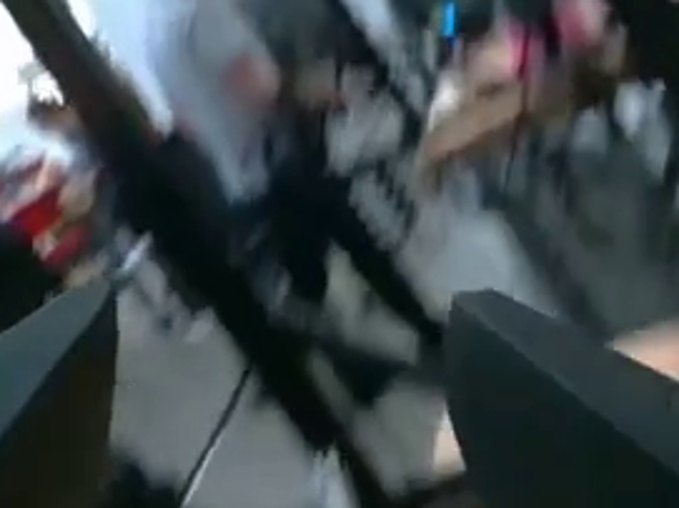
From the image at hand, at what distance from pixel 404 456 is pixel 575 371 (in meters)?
0.667

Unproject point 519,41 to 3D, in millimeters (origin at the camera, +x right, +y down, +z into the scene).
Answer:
(414, -501, 1950)

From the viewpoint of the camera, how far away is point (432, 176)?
1831 mm

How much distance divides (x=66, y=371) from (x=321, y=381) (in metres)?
0.590

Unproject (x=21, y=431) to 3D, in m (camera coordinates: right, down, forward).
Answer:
(-0.027, 0.015, 0.067)

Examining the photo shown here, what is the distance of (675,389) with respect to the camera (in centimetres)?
7.9

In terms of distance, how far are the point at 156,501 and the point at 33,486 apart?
0.756 meters

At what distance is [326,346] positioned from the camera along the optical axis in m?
0.646

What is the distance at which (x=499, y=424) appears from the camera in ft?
0.304

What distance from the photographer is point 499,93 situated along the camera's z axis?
73.66 inches

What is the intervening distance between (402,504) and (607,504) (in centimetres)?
65.0

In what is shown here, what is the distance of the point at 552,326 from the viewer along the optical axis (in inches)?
3.63

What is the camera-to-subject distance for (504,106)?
1.807 meters

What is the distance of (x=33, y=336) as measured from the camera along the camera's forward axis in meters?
0.083

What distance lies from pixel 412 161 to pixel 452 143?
0.614 feet

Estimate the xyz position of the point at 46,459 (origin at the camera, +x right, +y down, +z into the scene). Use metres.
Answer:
(-0.027, 0.019, 0.075)

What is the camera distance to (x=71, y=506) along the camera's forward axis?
8.5 centimetres
